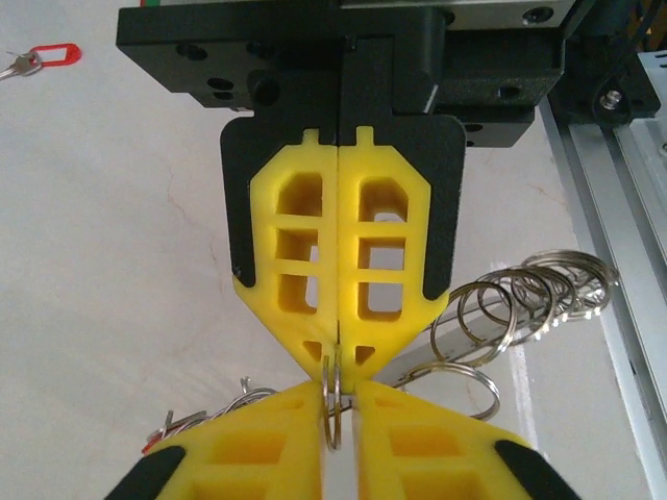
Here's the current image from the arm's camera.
[request] which way should the gripper go, right or left, to give the red key tag more room?
[reply] right
[request] To place the small silver key at the horizontal centre of the image, should we move it left or right?
[reply] right
[request] After the gripper moves 40 centimetres in its pointing direction, are the fingertips beyond the point level with the small silver key?
[reply] yes
[request] In which vertical direction, as seen in the image, should the gripper move to get farther from the red key tag?
[reply] down
